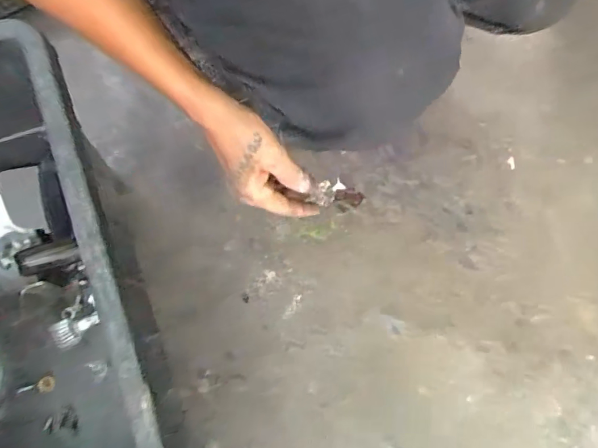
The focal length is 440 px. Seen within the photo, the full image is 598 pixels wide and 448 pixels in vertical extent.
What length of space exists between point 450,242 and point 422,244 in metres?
0.036

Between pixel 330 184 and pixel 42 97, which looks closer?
pixel 42 97

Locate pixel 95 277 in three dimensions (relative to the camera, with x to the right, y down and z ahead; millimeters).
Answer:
(-145, 38, 312)

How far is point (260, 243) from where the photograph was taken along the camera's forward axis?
1.838 feet

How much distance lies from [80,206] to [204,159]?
275 millimetres

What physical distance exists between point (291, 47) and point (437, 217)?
0.356 m

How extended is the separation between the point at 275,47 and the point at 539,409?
53.0 centimetres

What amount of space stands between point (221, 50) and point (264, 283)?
31.2 cm

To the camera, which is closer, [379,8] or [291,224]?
[379,8]

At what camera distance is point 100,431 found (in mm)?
507

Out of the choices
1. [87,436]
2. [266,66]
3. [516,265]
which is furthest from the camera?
[516,265]

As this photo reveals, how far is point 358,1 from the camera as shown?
26.8cm

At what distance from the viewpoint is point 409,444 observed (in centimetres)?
53.7

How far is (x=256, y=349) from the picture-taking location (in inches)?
21.19

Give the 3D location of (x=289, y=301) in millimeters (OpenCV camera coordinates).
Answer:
(-12, 98, 551)

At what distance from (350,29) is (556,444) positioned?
1.803 feet

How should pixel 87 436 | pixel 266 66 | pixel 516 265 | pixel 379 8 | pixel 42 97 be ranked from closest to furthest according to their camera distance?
pixel 379 8 → pixel 266 66 → pixel 42 97 → pixel 87 436 → pixel 516 265

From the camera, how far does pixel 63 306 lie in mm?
527

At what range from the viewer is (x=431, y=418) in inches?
21.43

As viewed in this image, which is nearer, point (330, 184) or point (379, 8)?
point (379, 8)

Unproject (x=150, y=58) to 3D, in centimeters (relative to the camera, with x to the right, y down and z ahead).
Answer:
(-13.1, -14.6, 38.7)

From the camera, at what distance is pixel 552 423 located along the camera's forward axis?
0.540 meters

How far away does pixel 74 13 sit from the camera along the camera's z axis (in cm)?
36.1
